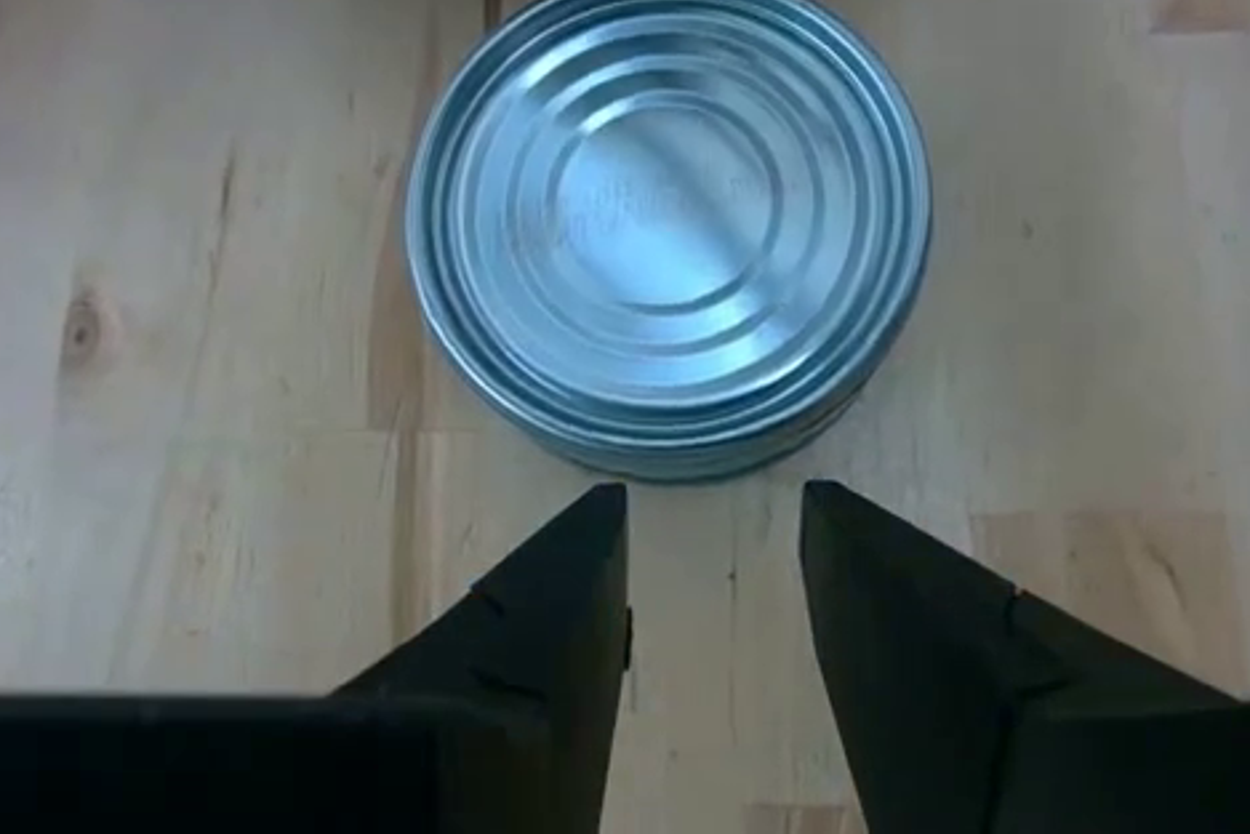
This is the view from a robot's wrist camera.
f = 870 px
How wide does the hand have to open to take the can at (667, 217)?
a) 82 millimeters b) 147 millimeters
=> a) 82 millimeters
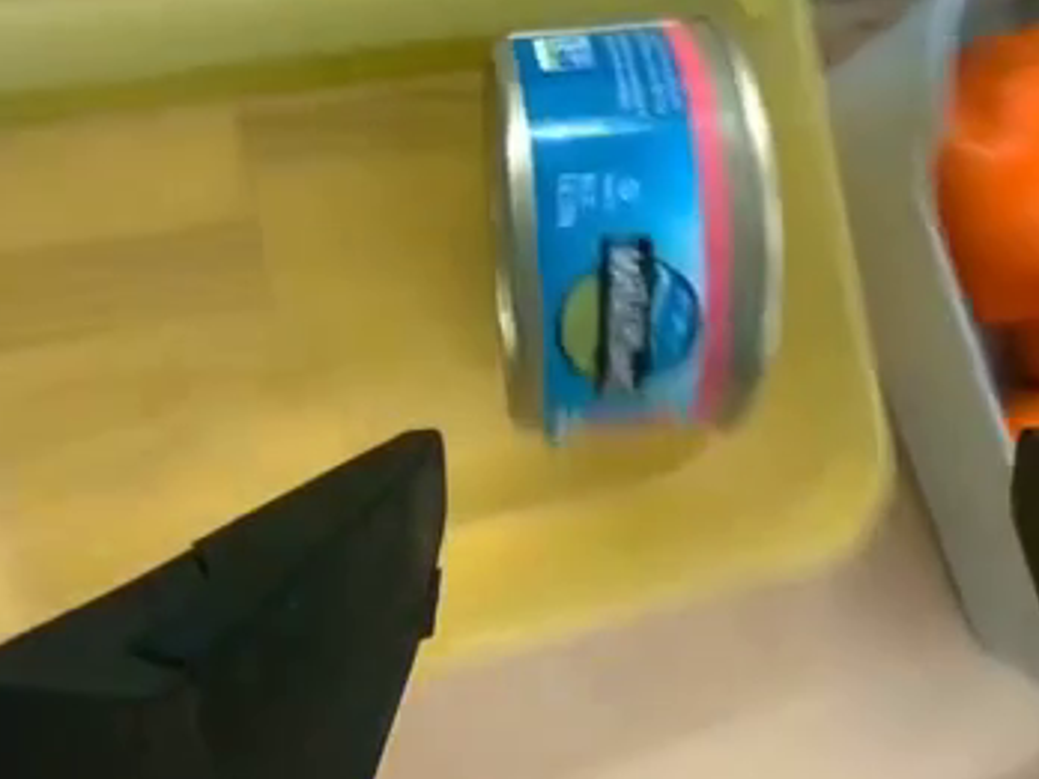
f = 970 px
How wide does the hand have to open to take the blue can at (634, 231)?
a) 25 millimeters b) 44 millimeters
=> b) 44 millimeters
